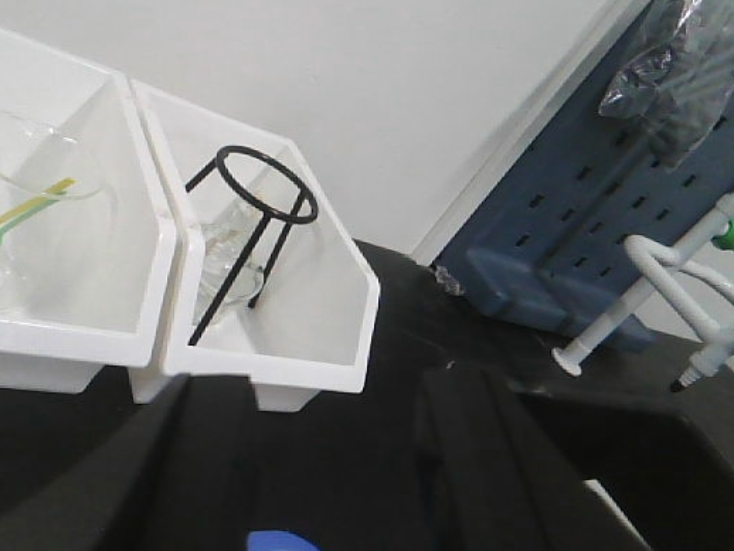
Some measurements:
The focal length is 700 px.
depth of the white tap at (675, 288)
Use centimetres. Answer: 69.3 centimetres
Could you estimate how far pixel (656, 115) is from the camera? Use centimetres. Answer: 71.8 centimetres
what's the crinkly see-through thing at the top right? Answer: It's a clear plastic bag.
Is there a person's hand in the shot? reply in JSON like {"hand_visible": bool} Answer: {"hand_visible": false}
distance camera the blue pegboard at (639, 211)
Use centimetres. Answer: 95.8 centimetres
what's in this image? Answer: A black lab-style bench with open white bins holding clear labware and a black ring stand, next to white pipe fittings and a blue slotted board with a plastic bag on it.
